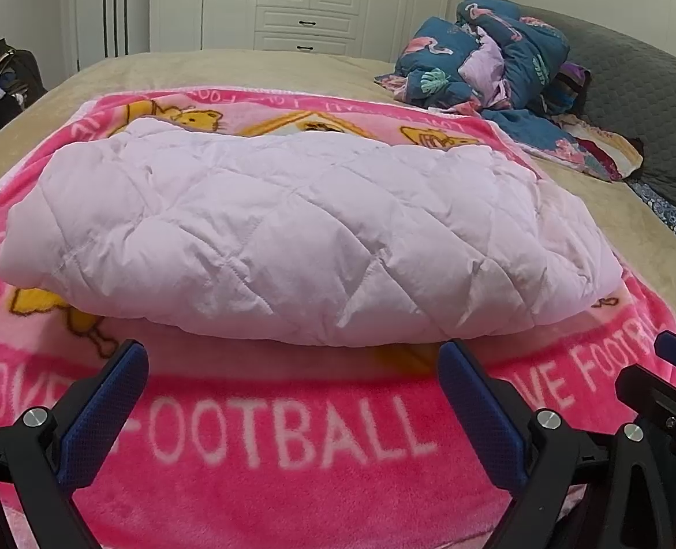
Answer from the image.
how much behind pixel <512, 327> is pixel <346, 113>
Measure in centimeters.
46.3 cm
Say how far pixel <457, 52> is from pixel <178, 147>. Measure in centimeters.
111.3 cm
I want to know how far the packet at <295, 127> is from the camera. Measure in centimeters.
not in this picture
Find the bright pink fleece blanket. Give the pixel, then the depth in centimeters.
<291, 491>, 19.2 cm
